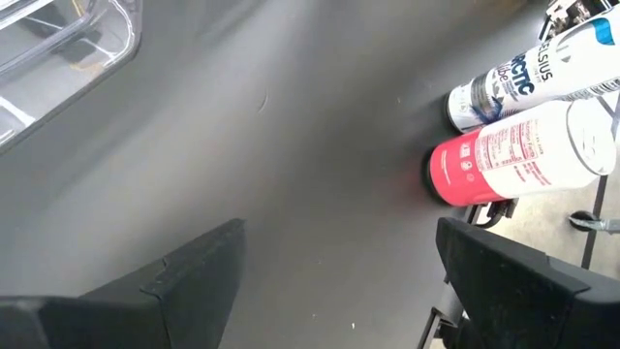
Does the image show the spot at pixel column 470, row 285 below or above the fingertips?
Below.
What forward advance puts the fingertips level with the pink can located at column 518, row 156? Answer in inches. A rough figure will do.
5
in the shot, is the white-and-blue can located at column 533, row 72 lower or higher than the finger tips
Higher.
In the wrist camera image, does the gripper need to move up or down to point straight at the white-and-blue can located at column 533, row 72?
up
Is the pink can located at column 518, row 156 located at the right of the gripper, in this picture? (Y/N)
Y.
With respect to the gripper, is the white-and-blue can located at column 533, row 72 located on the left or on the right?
right
